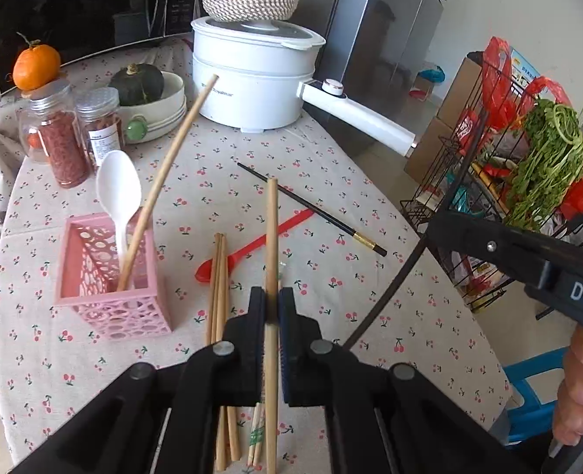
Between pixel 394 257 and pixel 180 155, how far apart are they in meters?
0.343

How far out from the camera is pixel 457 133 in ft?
1.347

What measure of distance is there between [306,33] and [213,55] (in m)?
0.187

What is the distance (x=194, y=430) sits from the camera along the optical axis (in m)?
0.046

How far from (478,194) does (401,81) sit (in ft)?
2.419

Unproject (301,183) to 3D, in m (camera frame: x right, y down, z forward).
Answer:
(0.015, -0.080, 0.393)

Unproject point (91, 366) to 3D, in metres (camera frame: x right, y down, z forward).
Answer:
(-0.182, 0.124, 0.175)

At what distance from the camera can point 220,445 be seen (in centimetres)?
16.7

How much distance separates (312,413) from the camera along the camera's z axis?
20.7cm

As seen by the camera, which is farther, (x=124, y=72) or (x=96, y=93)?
(x=124, y=72)

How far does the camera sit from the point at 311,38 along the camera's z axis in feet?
1.156

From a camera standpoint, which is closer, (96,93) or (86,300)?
(86,300)

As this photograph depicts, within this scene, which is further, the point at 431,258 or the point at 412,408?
the point at 431,258

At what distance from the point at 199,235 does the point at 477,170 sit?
18.11 inches

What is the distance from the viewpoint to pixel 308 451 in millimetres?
183

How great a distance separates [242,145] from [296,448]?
42.0cm

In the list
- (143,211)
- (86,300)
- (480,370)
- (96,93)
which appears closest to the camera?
(86,300)

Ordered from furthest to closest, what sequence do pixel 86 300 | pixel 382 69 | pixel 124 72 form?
1. pixel 382 69
2. pixel 124 72
3. pixel 86 300

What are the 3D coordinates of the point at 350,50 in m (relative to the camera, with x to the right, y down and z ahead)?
(0.134, -0.391, 0.458)

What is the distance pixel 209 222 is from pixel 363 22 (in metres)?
0.505

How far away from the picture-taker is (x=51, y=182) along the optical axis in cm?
27.1

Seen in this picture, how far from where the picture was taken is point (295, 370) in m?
0.072

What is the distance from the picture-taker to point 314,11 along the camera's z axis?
0.437m
